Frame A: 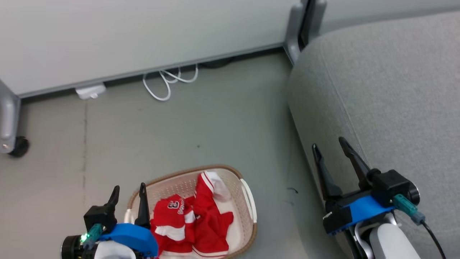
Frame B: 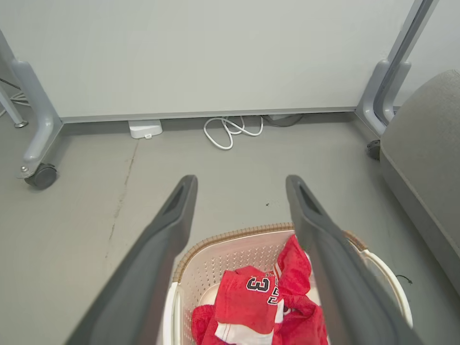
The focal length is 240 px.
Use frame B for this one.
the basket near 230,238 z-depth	35.4 cm
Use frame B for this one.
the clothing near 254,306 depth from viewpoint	29.1 cm
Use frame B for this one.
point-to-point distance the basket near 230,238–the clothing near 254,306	9.7 cm
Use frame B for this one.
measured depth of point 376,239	50.9 cm
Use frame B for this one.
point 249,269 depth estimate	34.8 cm
